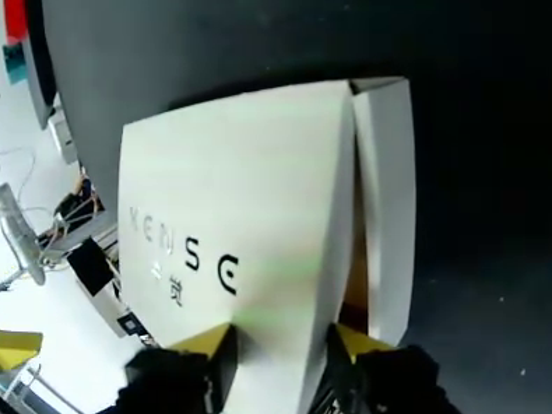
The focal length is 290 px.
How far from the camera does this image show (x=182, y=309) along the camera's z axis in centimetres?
14.6

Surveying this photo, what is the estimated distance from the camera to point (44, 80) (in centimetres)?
84.8

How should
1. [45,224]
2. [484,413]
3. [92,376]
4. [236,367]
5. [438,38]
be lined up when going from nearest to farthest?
[438,38]
[236,367]
[484,413]
[45,224]
[92,376]

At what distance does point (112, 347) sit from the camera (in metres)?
3.087

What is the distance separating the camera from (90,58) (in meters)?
0.298

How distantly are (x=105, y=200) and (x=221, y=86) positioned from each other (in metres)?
0.580

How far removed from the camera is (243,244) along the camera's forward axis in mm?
107

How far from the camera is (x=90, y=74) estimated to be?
1.060 ft

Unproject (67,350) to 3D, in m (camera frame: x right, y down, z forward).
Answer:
(-2.591, 1.757, 2.627)

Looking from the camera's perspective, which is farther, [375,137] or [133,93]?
[133,93]

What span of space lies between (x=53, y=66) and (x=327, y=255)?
80.2 centimetres

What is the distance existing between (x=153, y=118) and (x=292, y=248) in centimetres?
13.2

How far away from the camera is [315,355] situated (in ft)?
0.314

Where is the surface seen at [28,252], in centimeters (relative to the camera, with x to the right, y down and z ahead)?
(-135.6, 23.9, 116.5)

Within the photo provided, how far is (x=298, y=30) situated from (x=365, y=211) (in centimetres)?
8.5

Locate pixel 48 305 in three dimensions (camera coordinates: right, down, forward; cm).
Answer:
(-260.8, 110.7, 245.6)

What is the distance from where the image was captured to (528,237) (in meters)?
0.084

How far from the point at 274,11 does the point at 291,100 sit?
0.062 m

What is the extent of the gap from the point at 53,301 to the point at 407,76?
12.167 ft

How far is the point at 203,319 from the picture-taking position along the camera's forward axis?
0.430ft

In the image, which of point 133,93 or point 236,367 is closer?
point 236,367

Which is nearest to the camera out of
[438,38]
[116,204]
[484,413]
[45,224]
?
[438,38]

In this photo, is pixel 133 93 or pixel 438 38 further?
pixel 133 93
